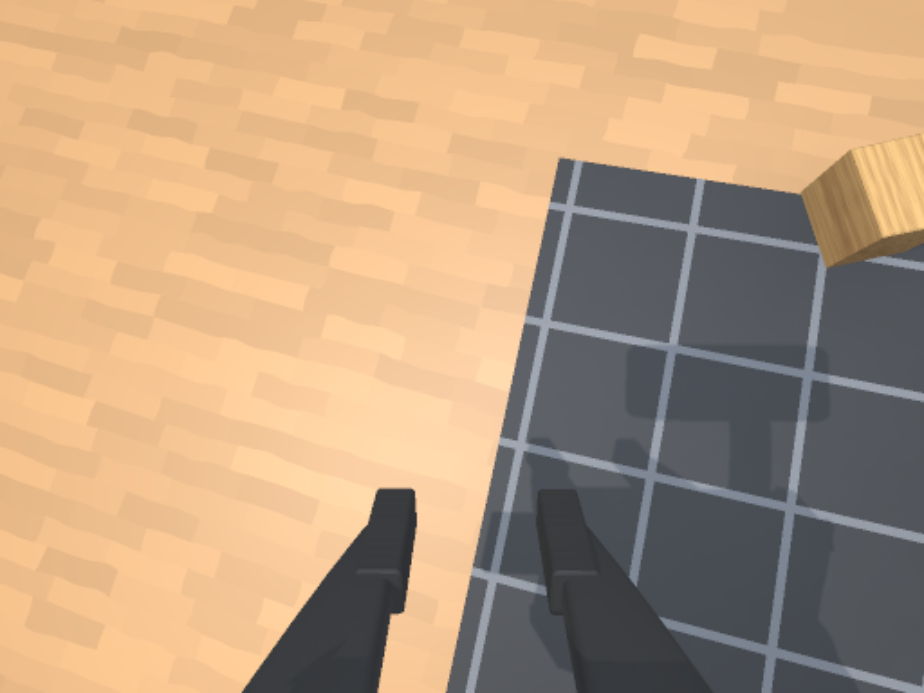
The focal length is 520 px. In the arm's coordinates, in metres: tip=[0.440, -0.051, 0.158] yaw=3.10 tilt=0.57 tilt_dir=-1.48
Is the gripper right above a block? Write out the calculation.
Block: pixel (868, 203)
Spot straight below the gripper: (496, 471)
Offset right in the picture ≈ 0.146 m
Offset up in the picture ≈ 0.105 m
Picture right, in the arm's axes = (cos(yaw), sin(yaw)) = (cos(3.10), sin(3.10)) = (-0.999, 0.042)
Picture up, in the arm's axes = (-sin(yaw), cos(yaw)) = (-0.042, -0.999)
Move = offset right × picture right + offset up × picture up = 0.146 × (-0.999, 0.042) + 0.105 × (-0.042, -0.999) = (-0.150, -0.099) m
Target = tip + move = (0.440, -0.051) + (-0.150, -0.099) = (0.290, -0.150) m
Length of the move = √((-0.150)² + (-0.099)²) = 0.180 m
Lined up (within 0.02 m)? 0.180 ≥ 0.02, so no
